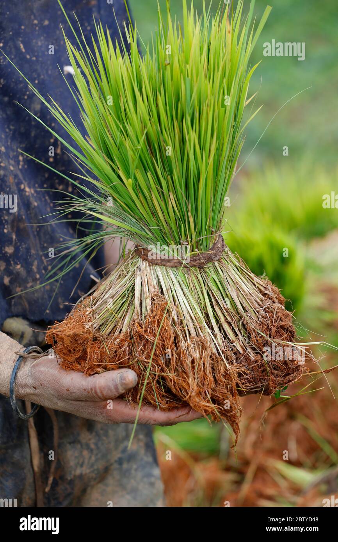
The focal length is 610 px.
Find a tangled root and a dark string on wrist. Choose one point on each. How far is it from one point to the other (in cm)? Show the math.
Tangled root: at (183, 358), depth ≈ 54.0 cm
Dark string on wrist: at (12, 385), depth ≈ 58.7 cm
Offset in the image plane ≈ 16.7 cm
Depth offset = 58.7 - 54.0 = 4.7 cm
Total distance = √(offset in the image plane² + depth offset²) = √(16.7² + 4.7²) = 17.3 cm
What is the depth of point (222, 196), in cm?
57.3
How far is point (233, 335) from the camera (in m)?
0.57
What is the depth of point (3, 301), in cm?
62.6
